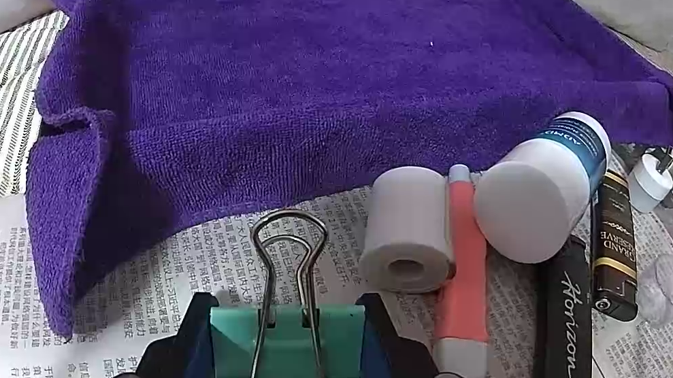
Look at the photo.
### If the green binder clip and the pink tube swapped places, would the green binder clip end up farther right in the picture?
yes

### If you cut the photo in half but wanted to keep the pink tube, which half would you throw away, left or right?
left

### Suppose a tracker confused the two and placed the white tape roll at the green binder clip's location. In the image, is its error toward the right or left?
left

